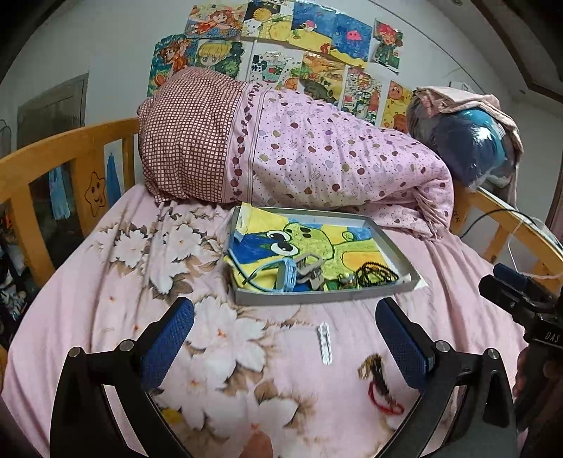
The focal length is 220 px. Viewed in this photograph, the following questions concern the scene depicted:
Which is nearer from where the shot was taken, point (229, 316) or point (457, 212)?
point (229, 316)

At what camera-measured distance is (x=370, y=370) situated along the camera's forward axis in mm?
224

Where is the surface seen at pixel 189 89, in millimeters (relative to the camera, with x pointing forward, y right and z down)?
(434, -247, -389)

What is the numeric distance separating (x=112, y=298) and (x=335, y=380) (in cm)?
30.7

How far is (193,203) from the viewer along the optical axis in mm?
519

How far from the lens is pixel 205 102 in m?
0.43

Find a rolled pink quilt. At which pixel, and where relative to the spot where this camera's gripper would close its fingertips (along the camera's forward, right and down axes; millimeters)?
(299, 159), offset (323, 37, -206)

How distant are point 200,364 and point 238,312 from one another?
0.312 feet

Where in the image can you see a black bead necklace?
(374, 273)

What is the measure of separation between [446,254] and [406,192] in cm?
22.5

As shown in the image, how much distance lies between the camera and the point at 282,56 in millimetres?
838

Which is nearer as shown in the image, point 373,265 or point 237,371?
point 237,371

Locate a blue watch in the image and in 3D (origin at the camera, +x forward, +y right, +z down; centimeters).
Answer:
[286, 277], at (30.1, 0.5, 5.6)

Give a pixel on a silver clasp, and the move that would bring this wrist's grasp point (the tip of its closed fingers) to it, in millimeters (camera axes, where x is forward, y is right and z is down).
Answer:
[309,270], offset (203, 43, 17)

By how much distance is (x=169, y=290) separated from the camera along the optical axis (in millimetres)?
275

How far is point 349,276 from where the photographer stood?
35.1cm

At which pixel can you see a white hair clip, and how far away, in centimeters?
[324,344], 25.4 centimeters

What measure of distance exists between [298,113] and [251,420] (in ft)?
1.99

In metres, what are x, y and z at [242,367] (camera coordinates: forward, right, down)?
(0.209, -0.045, 0.146)

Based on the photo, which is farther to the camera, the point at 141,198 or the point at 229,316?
the point at 141,198

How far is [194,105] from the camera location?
42.5cm

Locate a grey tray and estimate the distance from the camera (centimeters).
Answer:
(318,298), 30.9 centimeters

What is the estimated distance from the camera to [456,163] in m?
0.51
